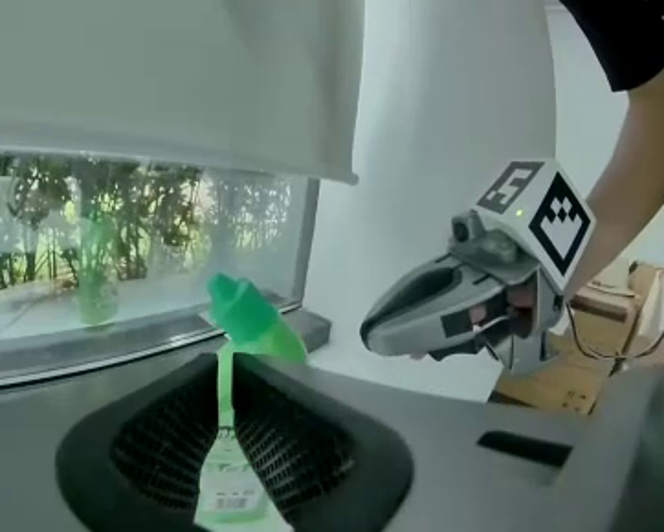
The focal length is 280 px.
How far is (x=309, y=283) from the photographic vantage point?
0.562 m

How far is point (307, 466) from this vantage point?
0.076m

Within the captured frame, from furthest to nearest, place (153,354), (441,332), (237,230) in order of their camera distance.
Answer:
1. (237,230)
2. (153,354)
3. (441,332)

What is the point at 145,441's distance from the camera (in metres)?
0.061

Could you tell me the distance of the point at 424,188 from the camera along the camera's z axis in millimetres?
443

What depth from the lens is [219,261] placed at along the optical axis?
43.4 cm

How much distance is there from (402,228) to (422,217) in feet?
0.119

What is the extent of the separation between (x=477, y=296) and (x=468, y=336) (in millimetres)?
32

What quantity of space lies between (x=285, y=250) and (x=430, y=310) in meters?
0.368

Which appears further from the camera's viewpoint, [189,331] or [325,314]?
[325,314]

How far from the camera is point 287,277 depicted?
559 mm

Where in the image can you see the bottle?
(254, 320)

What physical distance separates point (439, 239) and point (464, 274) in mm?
236

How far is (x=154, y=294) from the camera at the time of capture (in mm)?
360

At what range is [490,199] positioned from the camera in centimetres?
40.0

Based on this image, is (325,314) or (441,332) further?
(325,314)

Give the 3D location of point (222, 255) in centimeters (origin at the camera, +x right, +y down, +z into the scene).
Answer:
(-17.9, -1.4, 43.7)

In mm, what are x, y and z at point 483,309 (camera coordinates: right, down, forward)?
(105, 31, 197)
